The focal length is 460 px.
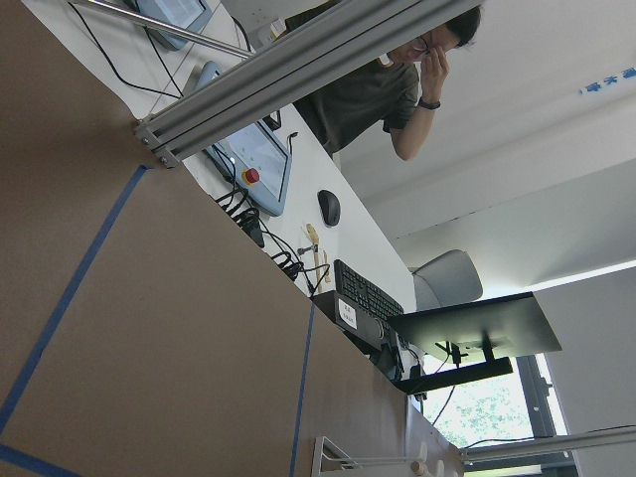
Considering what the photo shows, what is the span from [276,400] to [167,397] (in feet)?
0.667

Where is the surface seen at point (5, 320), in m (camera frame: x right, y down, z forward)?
(-0.263, 0.067, 0.387)

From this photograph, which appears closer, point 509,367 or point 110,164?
point 110,164

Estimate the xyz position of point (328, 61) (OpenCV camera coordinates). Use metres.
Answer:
(0.011, -0.192, 0.493)

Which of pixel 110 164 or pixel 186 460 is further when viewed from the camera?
pixel 110 164

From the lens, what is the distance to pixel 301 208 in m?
1.171

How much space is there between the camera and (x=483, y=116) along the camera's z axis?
8.528 feet

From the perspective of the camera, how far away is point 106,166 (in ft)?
1.748

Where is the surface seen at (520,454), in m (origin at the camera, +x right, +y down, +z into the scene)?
(0.533, 0.564, 1.216)

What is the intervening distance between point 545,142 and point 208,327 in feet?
7.319

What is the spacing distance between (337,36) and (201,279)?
0.343 meters

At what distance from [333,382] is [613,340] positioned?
2.179 metres

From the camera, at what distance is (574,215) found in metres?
2.277

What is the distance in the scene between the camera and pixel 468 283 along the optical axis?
7.872 ft

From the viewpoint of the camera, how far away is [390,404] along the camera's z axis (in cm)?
100.4

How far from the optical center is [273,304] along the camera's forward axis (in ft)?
2.426

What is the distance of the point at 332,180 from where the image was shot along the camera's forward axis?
141.2 cm

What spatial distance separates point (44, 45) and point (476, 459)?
4.394 ft

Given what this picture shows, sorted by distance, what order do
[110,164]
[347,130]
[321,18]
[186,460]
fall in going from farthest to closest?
[347,130] → [110,164] → [186,460] → [321,18]

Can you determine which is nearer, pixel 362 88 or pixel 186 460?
pixel 186 460

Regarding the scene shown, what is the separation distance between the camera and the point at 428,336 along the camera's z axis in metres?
1.127

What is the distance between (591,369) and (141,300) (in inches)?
99.37

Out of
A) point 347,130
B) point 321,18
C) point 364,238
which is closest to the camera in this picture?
point 321,18
